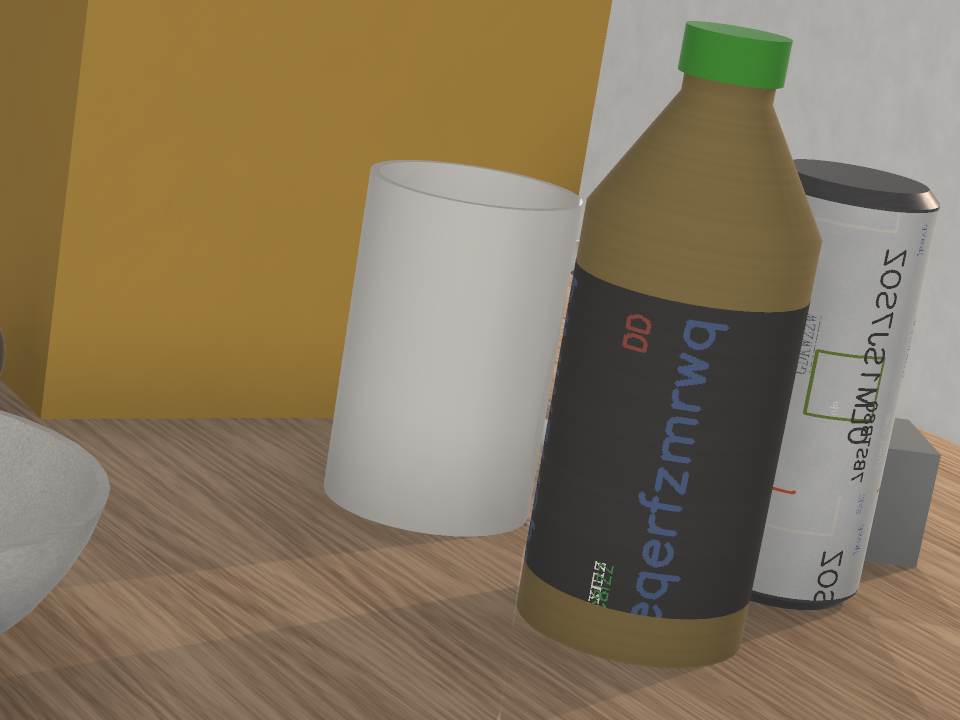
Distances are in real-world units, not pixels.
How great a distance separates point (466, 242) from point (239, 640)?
0.500ft

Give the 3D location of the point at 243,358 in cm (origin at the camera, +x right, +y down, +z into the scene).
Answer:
(-8.4, -0.1, 79.8)

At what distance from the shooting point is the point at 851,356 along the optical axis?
678 millimetres

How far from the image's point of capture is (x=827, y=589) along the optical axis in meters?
0.700

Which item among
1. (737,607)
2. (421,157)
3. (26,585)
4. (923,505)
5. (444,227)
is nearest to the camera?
(26,585)

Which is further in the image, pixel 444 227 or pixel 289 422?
pixel 289 422

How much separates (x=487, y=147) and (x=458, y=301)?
137 mm

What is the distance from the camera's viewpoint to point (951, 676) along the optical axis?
669 mm

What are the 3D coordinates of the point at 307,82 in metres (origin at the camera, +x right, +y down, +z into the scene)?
(-0.060, -0.096, 0.778)

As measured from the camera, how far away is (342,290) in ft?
2.655

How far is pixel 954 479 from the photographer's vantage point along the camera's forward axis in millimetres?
876

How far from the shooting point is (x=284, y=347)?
0.805 meters

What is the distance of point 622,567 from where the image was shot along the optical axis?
63.1cm

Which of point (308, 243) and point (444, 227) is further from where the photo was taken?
point (308, 243)

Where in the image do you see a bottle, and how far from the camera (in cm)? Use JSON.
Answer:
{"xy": [676, 371], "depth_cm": 61.6}

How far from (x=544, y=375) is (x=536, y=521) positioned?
8.2cm

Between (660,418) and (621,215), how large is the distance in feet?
0.186

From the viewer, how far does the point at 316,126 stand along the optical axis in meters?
0.785
